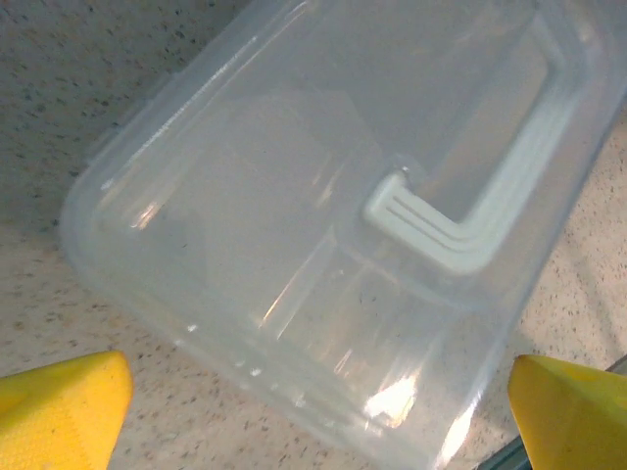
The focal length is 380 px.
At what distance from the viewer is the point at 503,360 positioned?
0.303m

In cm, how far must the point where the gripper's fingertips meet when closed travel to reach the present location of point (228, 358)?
14.1

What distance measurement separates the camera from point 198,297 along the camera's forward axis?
21.4 cm

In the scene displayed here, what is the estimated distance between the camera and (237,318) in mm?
222

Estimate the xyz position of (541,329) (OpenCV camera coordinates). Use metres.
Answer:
(0.194, 0.081, 0.322)

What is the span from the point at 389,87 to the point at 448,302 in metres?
0.163

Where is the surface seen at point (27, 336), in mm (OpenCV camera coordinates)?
(-138, 49, 182)

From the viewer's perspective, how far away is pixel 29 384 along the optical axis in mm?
73

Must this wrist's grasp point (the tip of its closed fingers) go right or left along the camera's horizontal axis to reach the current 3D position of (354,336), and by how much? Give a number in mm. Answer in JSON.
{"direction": "right", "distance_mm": 26}

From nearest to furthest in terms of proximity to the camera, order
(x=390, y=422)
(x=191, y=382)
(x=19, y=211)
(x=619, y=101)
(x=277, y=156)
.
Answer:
(x=19, y=211) → (x=191, y=382) → (x=277, y=156) → (x=390, y=422) → (x=619, y=101)

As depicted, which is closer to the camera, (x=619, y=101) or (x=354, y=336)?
(x=354, y=336)

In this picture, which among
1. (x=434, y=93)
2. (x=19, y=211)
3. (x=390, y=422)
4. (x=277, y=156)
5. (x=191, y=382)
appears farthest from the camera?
(x=434, y=93)

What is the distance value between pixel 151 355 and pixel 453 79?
28.5cm

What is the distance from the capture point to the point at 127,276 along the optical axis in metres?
0.201

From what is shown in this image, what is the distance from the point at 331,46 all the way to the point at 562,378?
240 mm

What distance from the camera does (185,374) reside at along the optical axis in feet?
0.689

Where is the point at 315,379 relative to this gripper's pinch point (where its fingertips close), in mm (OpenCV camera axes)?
(0, 57, 147)

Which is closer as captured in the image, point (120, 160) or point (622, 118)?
point (120, 160)

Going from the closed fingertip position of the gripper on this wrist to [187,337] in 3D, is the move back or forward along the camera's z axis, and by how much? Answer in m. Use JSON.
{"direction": "forward", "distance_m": 0.118}

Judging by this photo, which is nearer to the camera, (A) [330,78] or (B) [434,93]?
(A) [330,78]

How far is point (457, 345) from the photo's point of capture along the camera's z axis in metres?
0.285

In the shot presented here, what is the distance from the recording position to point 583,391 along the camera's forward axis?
70 mm

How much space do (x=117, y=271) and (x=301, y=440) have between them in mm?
148

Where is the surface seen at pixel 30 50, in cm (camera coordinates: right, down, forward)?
(-14.0, -9.2, 18.8)

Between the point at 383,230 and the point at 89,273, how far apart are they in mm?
179

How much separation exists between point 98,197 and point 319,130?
13.6cm

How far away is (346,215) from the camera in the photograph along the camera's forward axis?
0.253m
